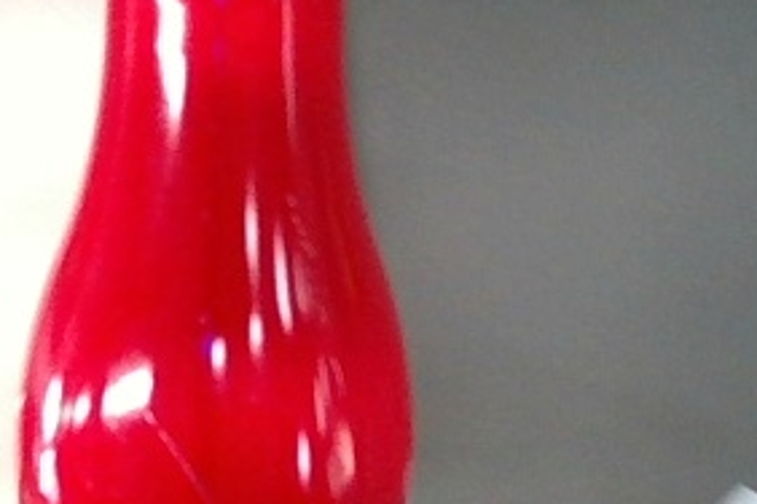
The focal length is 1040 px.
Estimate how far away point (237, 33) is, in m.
0.107
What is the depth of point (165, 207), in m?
0.110
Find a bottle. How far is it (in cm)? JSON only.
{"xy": [216, 392], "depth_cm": 11.0}
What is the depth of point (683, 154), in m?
0.321
